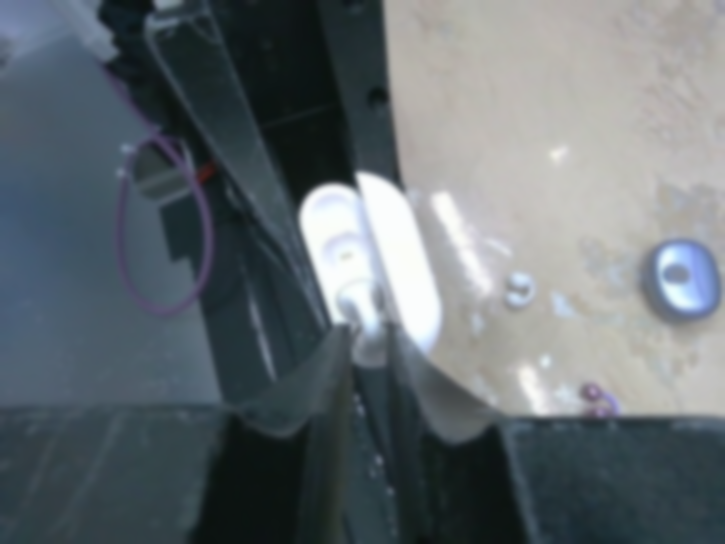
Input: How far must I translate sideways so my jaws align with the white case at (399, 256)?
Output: 1.0 cm to the right
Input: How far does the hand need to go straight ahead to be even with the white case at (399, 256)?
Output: 1.3 cm
